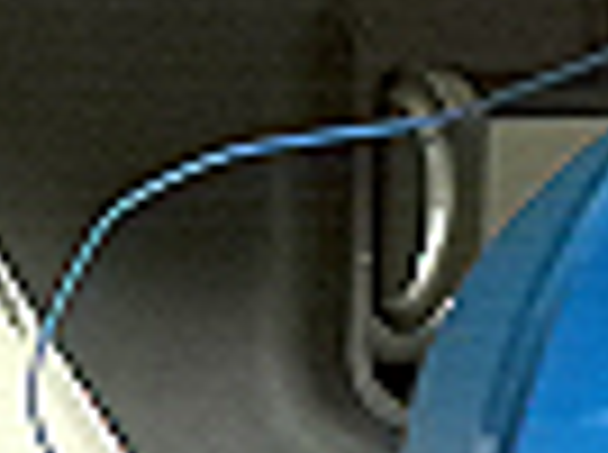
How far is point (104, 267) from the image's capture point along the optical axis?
37.4 centimetres

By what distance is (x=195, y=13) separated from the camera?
394 millimetres

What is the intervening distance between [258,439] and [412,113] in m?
0.166

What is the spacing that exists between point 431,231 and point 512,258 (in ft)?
0.642

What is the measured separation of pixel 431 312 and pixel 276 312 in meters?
0.075

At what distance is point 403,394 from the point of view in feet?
1.301

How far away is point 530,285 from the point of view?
0.131m

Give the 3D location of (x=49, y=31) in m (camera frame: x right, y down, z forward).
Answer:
(-0.120, -0.092, 0.377)

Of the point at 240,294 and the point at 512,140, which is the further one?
the point at 240,294

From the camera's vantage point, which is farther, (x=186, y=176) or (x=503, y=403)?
(x=186, y=176)

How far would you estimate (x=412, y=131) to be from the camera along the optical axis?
1.133 feet

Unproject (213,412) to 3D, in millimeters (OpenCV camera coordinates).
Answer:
(-42, 85, 386)

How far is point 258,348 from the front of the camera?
0.390 metres

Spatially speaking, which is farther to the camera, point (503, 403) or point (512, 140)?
point (512, 140)

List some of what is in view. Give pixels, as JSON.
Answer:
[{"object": "thin blue cable", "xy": [158, 185]}]

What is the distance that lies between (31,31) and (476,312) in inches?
11.78

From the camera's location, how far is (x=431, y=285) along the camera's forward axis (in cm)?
34.5

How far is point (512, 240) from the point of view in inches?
5.78
